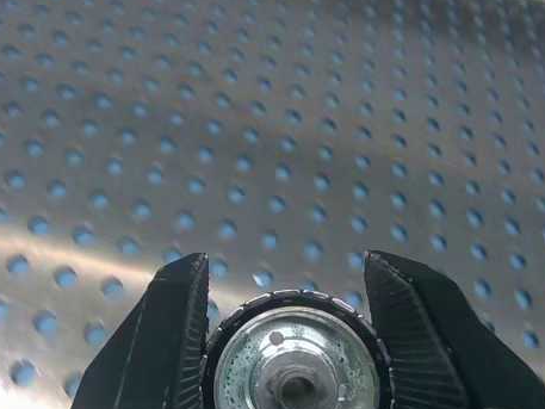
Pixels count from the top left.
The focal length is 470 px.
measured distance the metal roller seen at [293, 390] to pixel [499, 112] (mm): 217
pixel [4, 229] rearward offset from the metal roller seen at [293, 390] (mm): 72
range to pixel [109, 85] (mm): 203
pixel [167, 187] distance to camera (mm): 182
